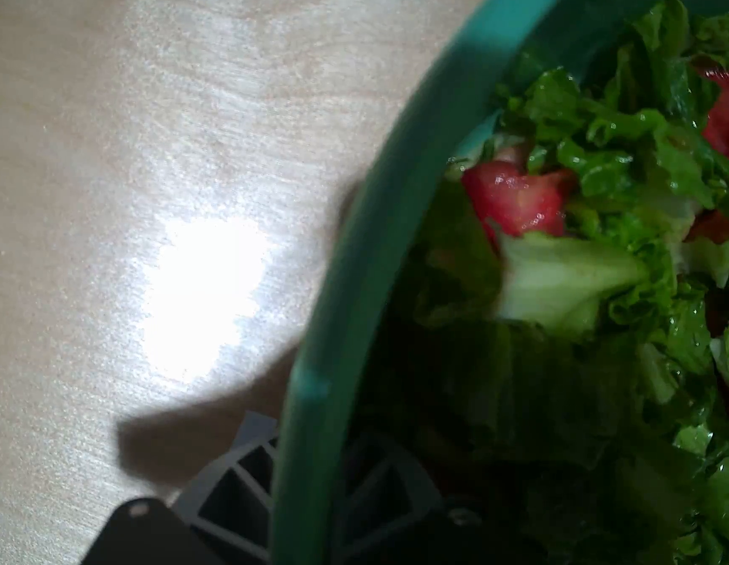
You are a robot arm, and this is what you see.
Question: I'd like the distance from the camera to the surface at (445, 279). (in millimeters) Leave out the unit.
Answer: 80

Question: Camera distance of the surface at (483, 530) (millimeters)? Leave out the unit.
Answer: 63

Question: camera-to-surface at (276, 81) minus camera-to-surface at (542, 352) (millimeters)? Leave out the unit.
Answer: 41

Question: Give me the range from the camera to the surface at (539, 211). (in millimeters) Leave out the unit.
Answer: 85

